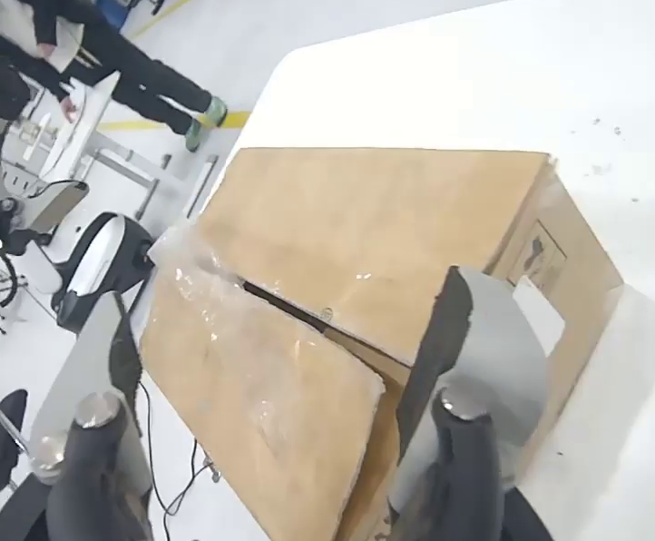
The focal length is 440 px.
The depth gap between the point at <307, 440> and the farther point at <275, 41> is 2.155 metres.
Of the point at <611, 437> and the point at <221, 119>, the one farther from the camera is the point at <221, 119>.
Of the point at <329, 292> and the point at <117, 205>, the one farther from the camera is the point at <117, 205>.
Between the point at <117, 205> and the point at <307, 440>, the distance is 3.425 metres.
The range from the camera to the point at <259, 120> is 0.795 metres.
